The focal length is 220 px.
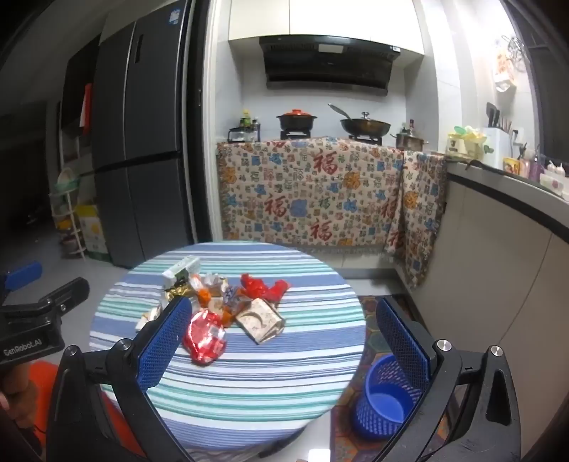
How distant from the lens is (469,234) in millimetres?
553

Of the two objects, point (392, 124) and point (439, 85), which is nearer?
point (439, 85)

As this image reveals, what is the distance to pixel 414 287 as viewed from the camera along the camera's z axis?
2.974ft

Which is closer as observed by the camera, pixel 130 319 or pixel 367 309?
pixel 130 319

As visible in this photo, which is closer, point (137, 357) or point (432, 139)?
point (137, 357)

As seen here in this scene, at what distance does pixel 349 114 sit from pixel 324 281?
4.764 ft

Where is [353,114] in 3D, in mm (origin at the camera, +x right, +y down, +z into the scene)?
(551, -933, 1458)

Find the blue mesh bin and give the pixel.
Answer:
(386, 402)

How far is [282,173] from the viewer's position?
1041 millimetres

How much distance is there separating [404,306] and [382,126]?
1.050 meters

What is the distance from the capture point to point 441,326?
2.170ft

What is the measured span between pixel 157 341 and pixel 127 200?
1435 mm

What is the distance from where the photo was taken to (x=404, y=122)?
142.7cm

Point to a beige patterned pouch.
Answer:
[260, 320]

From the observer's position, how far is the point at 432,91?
954 mm

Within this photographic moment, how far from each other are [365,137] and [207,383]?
1382 millimetres

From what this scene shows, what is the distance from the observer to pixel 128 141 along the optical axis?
3.209 feet

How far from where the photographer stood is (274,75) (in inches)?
50.74

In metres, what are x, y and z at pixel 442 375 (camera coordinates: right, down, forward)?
(0.050, 0.044, 0.044)
